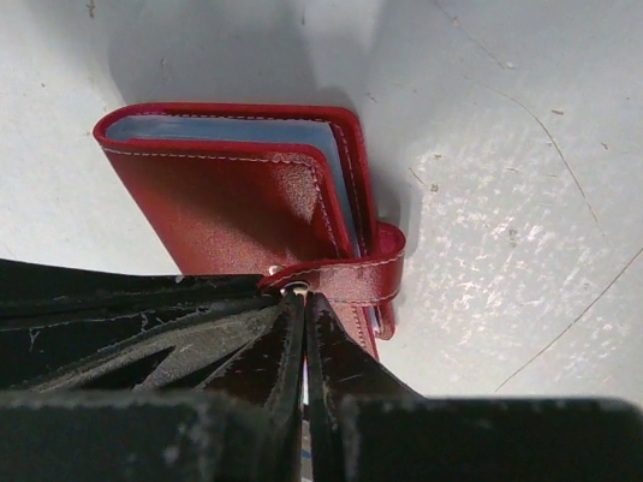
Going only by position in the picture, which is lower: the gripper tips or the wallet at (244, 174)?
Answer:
the gripper tips
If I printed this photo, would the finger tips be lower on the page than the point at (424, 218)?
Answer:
yes
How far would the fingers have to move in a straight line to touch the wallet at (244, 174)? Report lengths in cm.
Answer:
4.2
